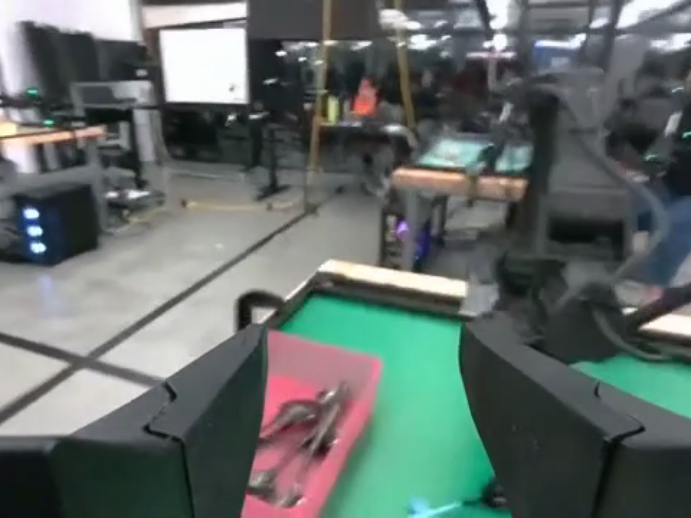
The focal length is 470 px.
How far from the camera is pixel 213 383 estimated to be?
7.3 centimetres

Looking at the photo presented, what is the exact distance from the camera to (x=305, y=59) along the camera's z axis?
15.029ft

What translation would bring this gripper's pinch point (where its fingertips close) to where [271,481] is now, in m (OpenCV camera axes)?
(-0.080, 0.206, 0.357)

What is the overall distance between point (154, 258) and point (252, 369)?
3205 millimetres

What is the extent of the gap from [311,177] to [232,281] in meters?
2.323

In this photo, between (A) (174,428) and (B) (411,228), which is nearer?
(A) (174,428)

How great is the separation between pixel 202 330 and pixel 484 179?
1459mm

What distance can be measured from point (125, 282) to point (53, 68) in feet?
5.879

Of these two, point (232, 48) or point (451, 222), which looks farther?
point (232, 48)

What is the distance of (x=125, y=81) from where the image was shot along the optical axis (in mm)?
3444

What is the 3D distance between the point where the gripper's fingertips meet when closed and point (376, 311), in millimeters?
725

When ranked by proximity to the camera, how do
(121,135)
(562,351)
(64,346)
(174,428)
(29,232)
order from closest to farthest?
(174,428)
(562,351)
(64,346)
(29,232)
(121,135)

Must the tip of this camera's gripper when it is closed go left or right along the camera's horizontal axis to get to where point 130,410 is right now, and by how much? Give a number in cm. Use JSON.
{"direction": "left", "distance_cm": 3.4}

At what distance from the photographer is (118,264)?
2.917m

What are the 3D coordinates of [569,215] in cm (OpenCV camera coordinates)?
(21.0, -4.1, 44.9)

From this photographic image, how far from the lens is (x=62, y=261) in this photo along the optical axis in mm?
2926

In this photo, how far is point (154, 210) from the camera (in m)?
3.985

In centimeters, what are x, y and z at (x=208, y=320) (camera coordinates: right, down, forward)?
(-69.8, 30.9, 232.0)

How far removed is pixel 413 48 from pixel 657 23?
1.895 metres

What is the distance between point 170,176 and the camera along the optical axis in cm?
508.6

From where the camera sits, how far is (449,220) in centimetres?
326.8

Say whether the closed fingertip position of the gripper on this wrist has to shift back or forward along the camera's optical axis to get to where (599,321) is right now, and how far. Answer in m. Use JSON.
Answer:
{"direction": "forward", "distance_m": 0.306}

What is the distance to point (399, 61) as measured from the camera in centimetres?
445.8

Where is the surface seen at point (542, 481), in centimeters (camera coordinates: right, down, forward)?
(3.1, 3.5, 7.5)

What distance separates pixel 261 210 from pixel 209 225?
0.547 meters

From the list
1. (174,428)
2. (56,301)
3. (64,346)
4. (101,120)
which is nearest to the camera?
(174,428)

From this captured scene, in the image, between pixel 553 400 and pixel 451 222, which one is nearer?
pixel 553 400
